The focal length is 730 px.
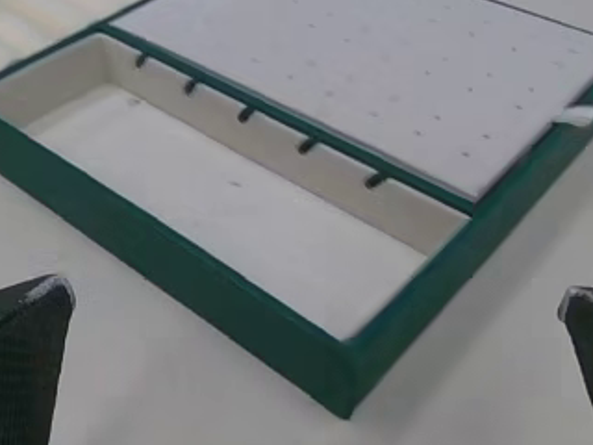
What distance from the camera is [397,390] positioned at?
163 millimetres

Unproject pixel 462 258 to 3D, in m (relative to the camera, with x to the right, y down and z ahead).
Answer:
(0.039, 0.009, 0.174)

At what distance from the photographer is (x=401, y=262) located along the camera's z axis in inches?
7.42

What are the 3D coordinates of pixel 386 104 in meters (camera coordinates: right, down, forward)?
(0.025, -0.033, 0.209)

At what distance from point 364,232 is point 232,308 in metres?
0.048

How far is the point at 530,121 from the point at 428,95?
2.9 centimetres

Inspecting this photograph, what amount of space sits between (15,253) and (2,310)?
4.87 inches

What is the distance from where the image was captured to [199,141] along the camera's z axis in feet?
0.729

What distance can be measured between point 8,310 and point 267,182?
13.6 centimetres

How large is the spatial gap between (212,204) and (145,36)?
69 mm

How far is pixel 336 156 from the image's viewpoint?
197mm

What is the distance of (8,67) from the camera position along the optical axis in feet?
0.726

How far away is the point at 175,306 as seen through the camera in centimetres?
18.1

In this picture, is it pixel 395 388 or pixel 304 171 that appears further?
pixel 304 171

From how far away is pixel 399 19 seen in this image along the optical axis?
0.244m

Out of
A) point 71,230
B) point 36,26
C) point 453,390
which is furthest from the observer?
point 36,26

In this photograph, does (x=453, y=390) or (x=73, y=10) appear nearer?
(x=453, y=390)

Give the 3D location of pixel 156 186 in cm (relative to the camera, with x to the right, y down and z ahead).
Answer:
(-4.1, -1.0, 21.0)

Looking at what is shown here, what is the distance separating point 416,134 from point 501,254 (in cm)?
3.9

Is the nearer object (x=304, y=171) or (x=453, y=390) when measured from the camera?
(x=453, y=390)

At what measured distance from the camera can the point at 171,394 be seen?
0.531 feet

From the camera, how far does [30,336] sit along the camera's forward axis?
0.270 ft

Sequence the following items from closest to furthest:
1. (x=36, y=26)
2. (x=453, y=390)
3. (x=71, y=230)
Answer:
(x=453, y=390) < (x=71, y=230) < (x=36, y=26)
